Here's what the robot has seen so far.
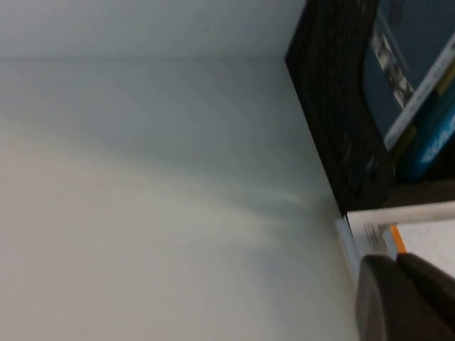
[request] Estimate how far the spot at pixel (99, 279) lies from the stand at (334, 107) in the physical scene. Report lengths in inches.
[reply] 11.5
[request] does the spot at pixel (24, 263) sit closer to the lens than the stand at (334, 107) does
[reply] Yes.
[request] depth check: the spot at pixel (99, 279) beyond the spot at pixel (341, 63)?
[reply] No.
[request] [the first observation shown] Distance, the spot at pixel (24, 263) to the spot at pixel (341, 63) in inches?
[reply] 14.0
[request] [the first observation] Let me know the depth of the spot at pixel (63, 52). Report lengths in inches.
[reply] 20.5
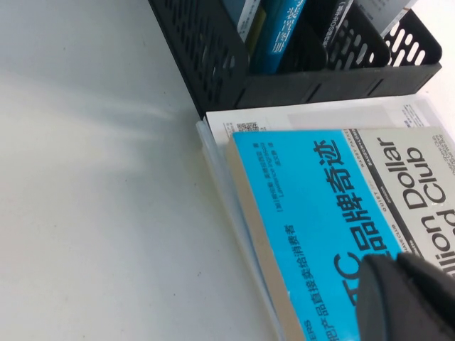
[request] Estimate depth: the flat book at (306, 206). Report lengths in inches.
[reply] 12.8
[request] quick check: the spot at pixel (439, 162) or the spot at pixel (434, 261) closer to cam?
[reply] spot at pixel (434, 261)
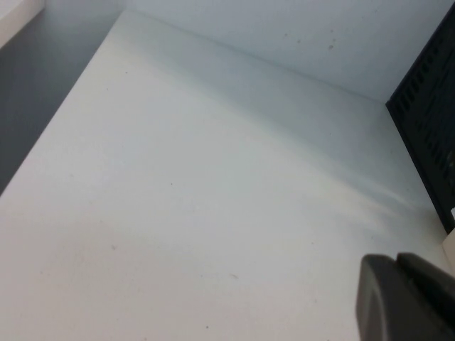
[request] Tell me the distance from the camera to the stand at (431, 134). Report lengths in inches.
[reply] 19.9
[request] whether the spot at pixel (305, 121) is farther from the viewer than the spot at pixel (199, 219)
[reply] Yes.
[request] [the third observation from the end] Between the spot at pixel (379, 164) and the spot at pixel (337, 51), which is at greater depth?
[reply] spot at pixel (337, 51)
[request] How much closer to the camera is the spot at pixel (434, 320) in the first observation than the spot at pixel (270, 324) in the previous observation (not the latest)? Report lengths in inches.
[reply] 10.2
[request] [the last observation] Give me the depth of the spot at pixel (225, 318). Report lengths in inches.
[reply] 10.5
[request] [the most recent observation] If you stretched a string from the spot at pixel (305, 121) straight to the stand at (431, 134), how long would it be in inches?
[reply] 5.8
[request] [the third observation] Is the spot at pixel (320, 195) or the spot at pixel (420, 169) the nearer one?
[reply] spot at pixel (320, 195)
